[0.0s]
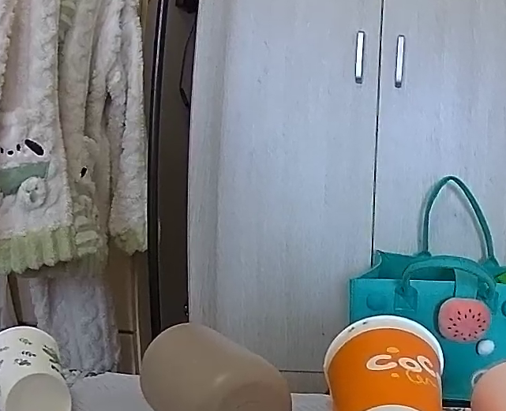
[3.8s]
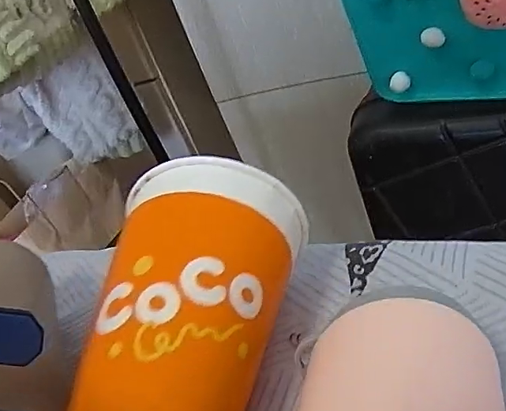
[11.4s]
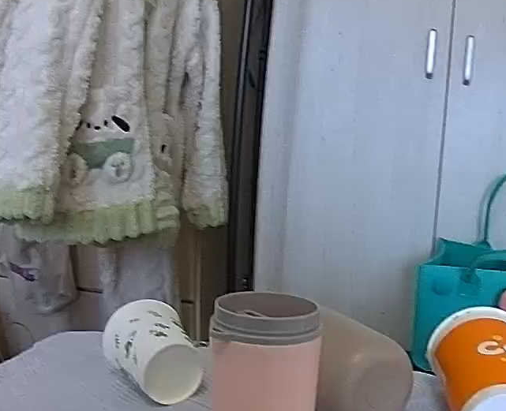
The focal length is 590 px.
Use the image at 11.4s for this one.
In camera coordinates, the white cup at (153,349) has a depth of 44 cm.
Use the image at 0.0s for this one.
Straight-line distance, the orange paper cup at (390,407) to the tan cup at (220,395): 10 cm.
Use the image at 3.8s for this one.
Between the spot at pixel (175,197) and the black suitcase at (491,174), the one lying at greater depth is the black suitcase at (491,174).
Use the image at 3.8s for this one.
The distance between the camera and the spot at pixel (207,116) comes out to 129 cm.
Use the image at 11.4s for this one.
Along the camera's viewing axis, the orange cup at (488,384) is 36 cm out.
